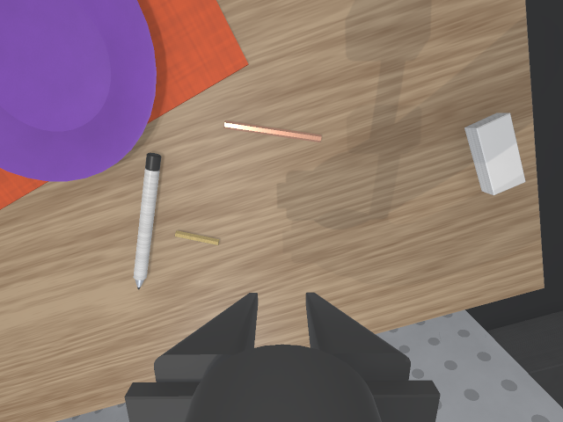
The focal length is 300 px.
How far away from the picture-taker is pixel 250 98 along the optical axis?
0.243 m

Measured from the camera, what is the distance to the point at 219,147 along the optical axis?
25.4 centimetres

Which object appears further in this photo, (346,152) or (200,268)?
(200,268)

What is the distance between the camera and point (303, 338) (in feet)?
1.031

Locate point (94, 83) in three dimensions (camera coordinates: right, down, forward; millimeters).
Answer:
(-146, -100, 232)

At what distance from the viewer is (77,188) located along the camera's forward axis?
26.3 centimetres

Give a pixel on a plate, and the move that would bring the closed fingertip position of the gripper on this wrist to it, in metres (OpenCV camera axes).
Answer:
(72, 85), offset (-0.164, -0.144, 0.079)

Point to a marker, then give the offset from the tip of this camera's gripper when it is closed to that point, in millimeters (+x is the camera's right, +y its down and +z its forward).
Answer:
(146, 217), offset (-119, -39, 107)

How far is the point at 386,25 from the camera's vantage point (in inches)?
9.00

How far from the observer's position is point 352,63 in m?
0.236

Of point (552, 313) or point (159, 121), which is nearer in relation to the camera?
point (159, 121)

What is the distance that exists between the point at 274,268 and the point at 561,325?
5.273ft

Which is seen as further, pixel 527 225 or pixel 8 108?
pixel 527 225

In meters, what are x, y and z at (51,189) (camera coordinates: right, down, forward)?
(-0.204, -0.019, 0.263)

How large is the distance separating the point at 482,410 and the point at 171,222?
44.2 cm

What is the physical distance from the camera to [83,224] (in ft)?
0.895

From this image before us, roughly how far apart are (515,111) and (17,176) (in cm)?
43.0

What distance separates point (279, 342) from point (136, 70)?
11.16 inches

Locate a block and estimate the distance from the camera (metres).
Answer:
(495, 153), 0.242 metres

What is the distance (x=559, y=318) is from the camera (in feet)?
4.252
